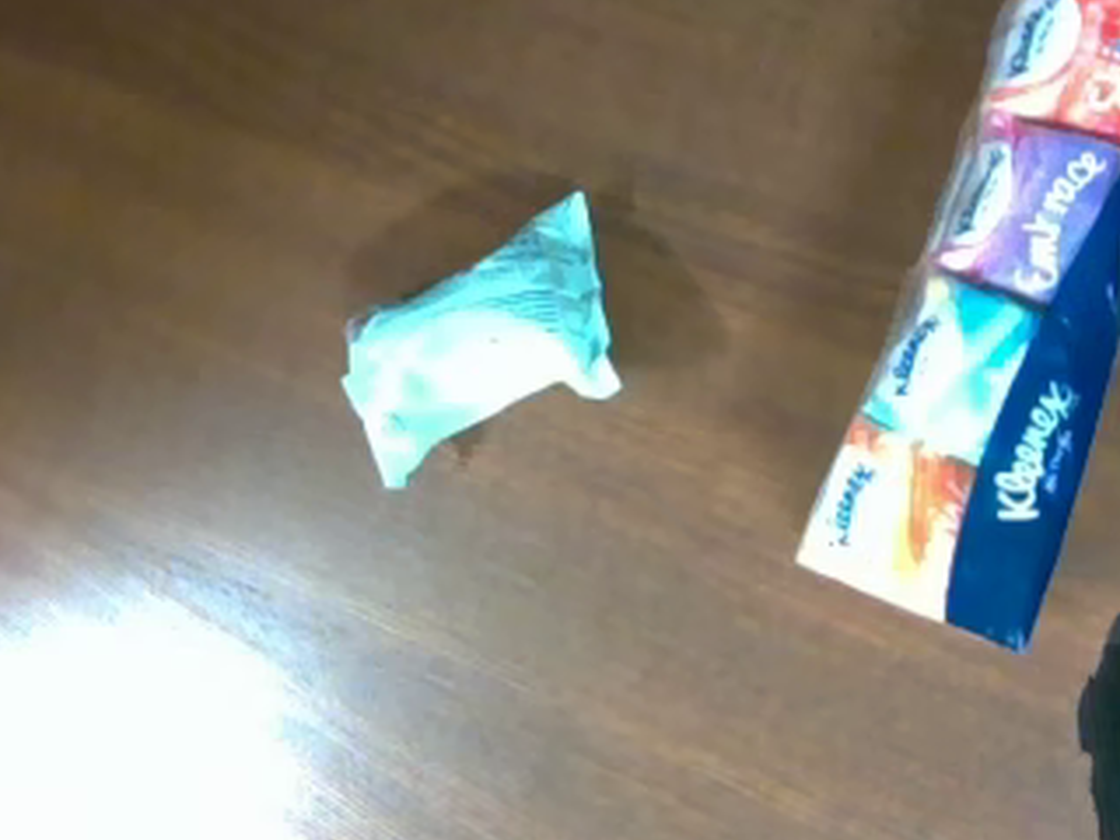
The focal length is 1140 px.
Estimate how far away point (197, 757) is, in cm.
49.2
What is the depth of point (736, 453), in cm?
43.4
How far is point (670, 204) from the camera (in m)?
0.455
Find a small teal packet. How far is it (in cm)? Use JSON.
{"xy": [460, 348], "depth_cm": 43.2}
